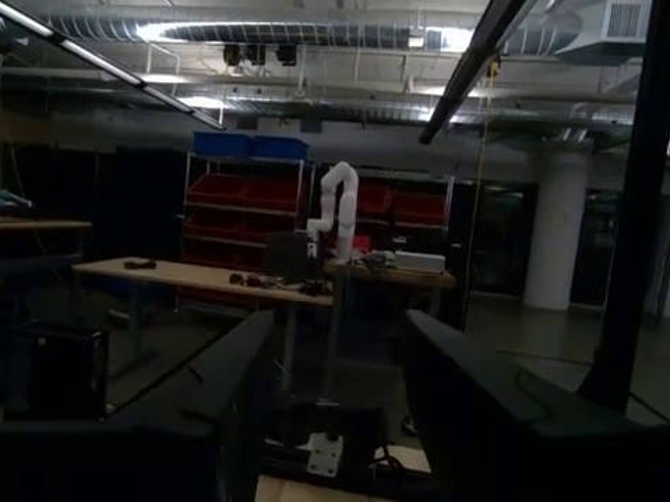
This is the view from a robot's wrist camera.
Prompt: Can you tell me which is farther away, the spot at 337,466 or the spot at 143,81?
Response: the spot at 143,81

Prompt: Can you tell me which is farther away, the spot at 662,69 or the spot at 224,230?
Response: the spot at 224,230

Prompt: Can you tell me which is farther away, the spot at 365,149 or the spot at 437,198?
Response: the spot at 365,149

